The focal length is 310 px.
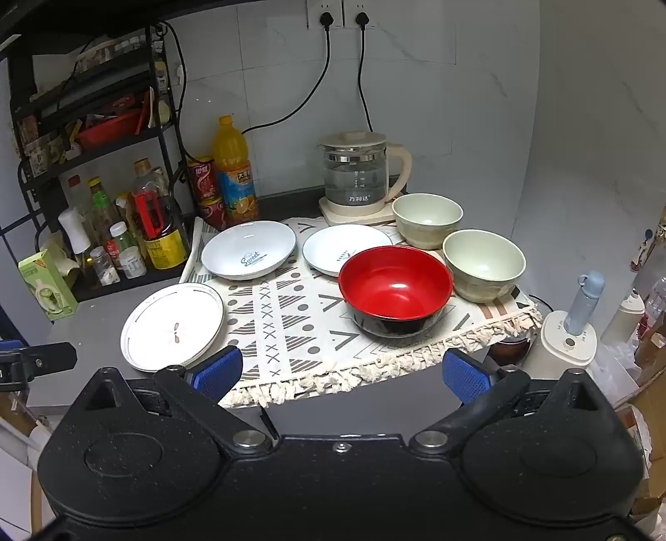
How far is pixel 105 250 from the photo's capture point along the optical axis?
556 mm

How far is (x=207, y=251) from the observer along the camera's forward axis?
0.60 metres

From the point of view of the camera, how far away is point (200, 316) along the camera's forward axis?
483 millimetres

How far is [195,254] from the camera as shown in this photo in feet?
1.91

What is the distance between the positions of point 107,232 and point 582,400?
76.3 cm

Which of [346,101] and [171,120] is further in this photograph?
[346,101]

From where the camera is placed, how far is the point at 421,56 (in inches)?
25.59

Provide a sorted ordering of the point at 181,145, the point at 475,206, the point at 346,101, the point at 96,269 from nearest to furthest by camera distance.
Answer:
the point at 96,269
the point at 181,145
the point at 346,101
the point at 475,206

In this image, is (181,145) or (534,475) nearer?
(534,475)

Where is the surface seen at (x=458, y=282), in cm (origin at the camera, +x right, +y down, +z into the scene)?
(18.8, 1.3, 47.3)

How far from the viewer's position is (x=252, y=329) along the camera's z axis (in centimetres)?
46.7

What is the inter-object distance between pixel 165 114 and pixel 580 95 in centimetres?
113.8

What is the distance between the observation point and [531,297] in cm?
108.5

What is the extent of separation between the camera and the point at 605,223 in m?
0.70

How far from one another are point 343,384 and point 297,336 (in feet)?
0.34

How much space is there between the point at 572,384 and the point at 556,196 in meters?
1.10

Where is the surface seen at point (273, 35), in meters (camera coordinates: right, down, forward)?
(-0.153, -0.537, 0.534)

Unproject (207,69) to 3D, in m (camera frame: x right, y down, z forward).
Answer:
(-0.300, -0.459, 0.538)

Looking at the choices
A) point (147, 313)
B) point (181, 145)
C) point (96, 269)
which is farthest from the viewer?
point (181, 145)

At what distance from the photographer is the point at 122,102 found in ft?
1.59

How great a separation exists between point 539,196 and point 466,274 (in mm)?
808

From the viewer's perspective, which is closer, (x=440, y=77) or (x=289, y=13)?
(x=289, y=13)

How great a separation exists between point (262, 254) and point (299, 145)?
0.30 metres
